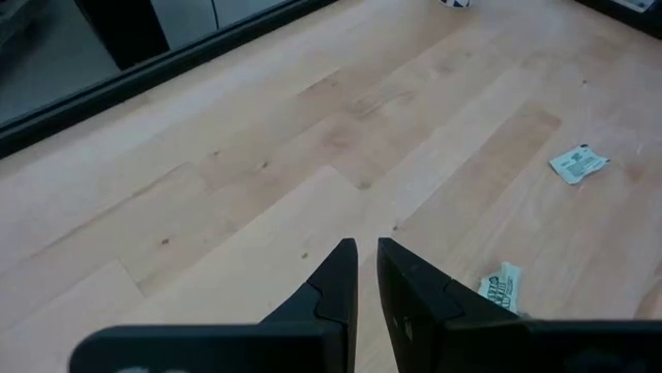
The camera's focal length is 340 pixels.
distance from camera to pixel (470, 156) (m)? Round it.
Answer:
~0.35 m
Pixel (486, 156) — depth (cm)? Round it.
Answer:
~35 cm
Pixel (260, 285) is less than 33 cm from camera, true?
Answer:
yes
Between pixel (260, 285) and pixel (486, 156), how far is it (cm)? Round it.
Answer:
~26 cm
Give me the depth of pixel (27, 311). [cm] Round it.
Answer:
~24 cm
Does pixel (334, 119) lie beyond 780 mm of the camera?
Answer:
no
